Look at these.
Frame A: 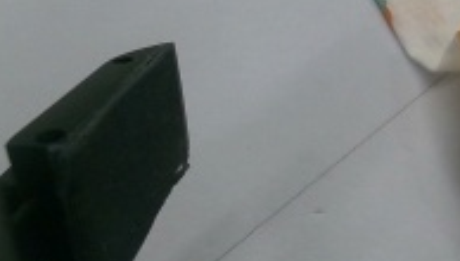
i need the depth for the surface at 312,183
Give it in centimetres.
16.0 cm.
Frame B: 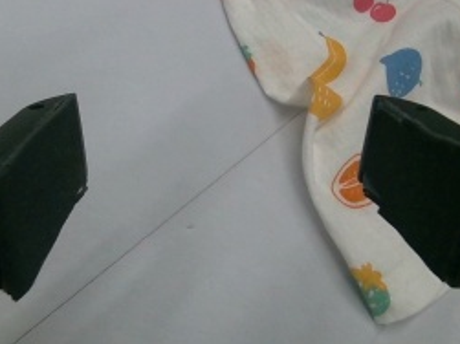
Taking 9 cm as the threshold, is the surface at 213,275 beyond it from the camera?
Yes.
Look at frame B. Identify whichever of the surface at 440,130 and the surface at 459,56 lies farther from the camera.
The surface at 459,56.
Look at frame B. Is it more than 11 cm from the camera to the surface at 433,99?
Yes.
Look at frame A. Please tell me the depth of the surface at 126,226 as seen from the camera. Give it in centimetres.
8.9 cm.
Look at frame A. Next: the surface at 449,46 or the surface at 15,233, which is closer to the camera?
The surface at 15,233.
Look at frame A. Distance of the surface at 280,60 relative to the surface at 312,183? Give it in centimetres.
4.7 cm.
